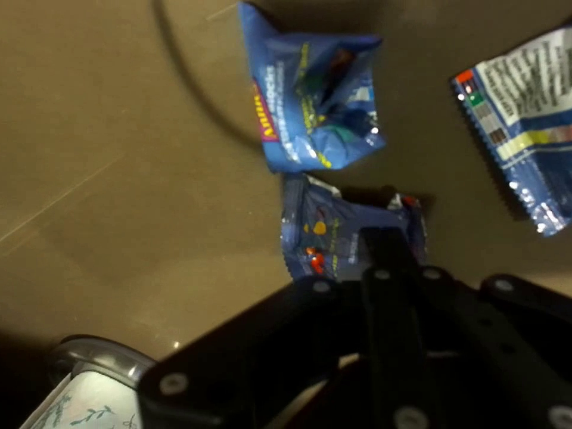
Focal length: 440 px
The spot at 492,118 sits 15 centimetres from the camera.
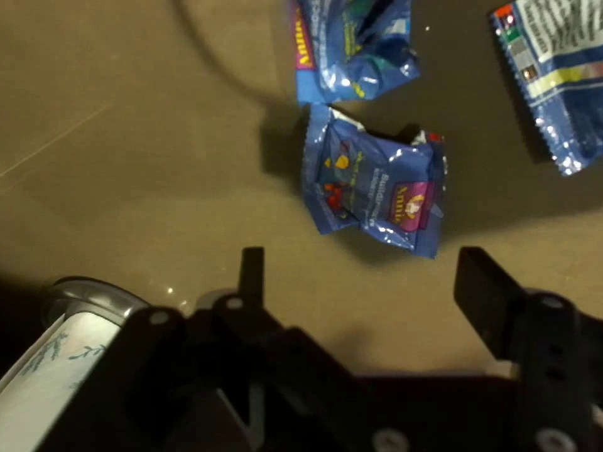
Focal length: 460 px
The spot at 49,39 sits 25 centimetres from the camera.
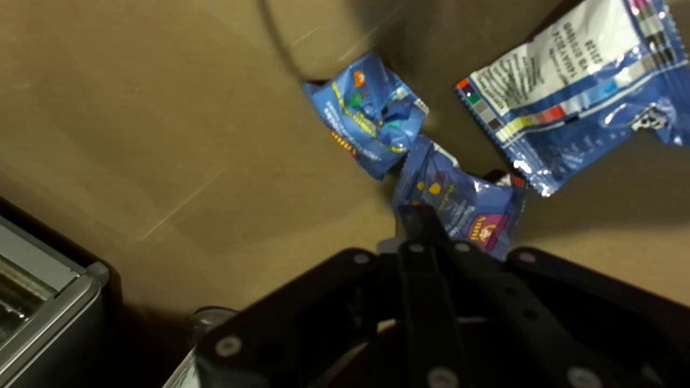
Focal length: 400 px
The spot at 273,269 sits 36 centimetres from the camera.
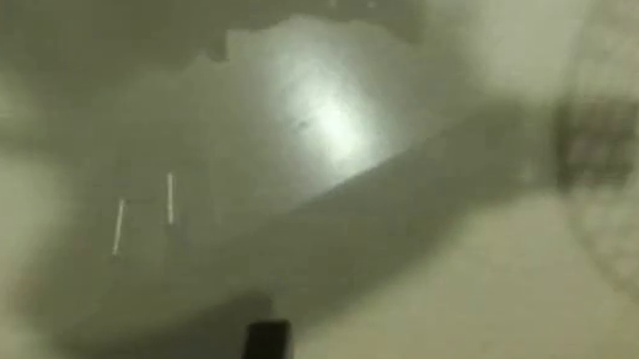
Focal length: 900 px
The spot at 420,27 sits 27 centimetres from the camera.
